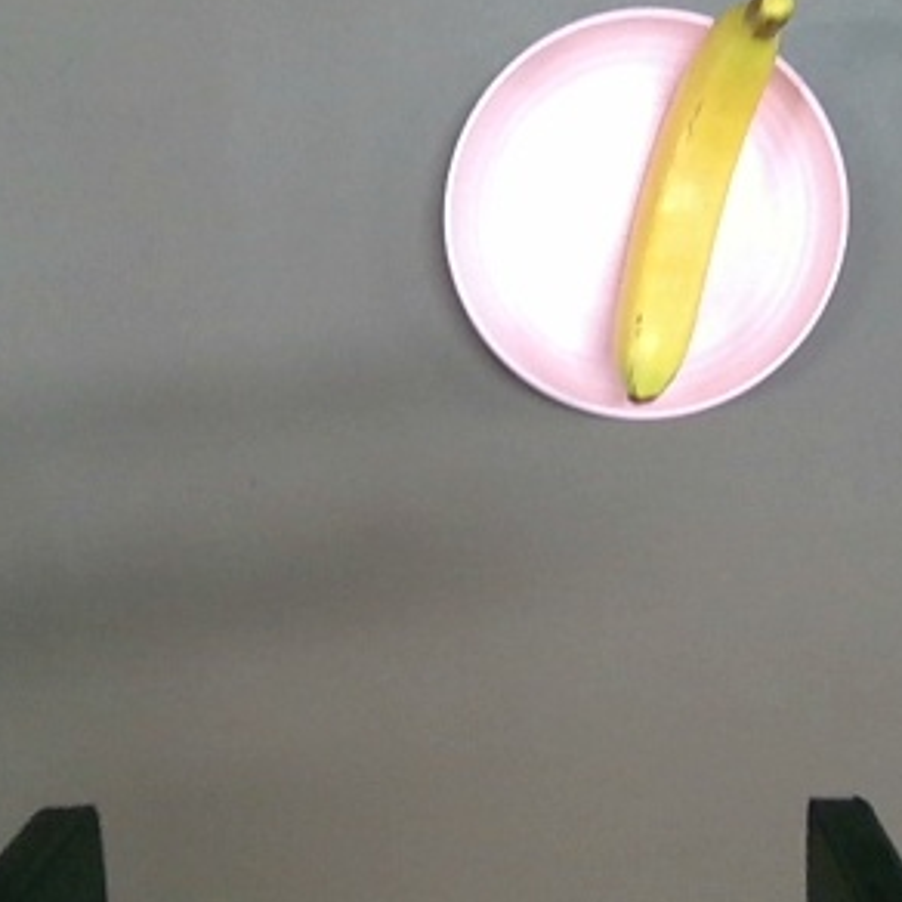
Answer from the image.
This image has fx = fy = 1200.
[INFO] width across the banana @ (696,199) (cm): 4.1
